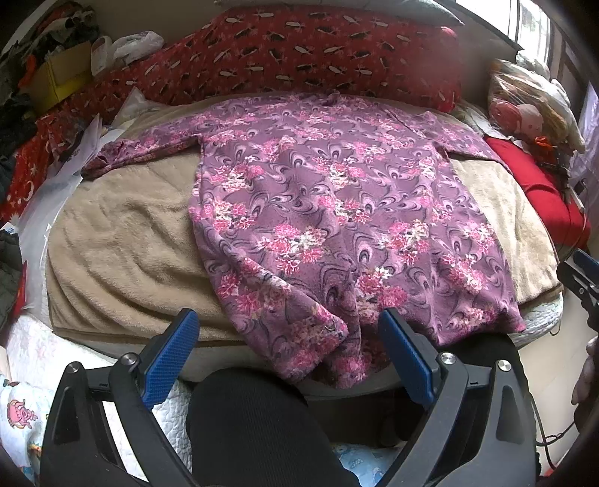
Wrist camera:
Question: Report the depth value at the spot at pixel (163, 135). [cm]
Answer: 31.5

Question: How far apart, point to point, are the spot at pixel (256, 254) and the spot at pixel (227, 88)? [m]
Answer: 0.542

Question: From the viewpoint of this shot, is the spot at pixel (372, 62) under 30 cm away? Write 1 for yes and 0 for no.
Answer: 0

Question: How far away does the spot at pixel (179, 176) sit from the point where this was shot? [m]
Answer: 0.266

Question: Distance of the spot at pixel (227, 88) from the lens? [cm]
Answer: 48.0

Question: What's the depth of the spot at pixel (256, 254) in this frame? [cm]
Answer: 17.0

